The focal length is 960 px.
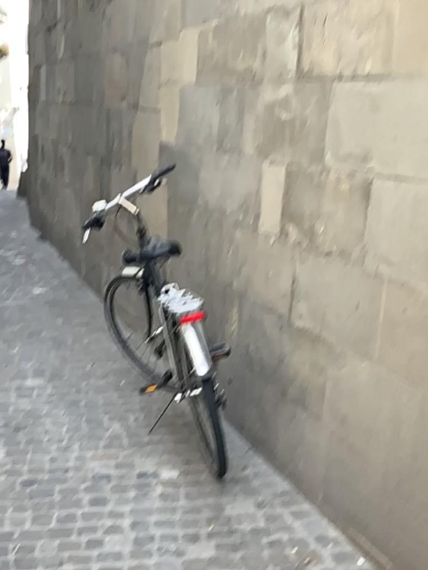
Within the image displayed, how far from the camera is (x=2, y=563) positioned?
301 centimetres

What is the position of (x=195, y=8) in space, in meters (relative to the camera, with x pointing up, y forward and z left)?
(1.41, 5.10, 0.09)

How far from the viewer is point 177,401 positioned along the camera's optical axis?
4419 millimetres

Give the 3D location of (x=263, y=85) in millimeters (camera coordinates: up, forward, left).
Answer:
(820, 4095, -206)

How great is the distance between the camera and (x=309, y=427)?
144 inches

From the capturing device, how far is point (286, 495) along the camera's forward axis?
3.54 meters

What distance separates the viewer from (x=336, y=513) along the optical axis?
11.1ft

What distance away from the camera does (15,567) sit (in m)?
2.98

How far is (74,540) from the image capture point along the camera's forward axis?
315 centimetres

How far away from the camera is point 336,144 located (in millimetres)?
3432

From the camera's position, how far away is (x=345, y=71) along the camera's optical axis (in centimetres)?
337

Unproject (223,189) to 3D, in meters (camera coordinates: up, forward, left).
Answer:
(0.45, 4.62, -0.04)
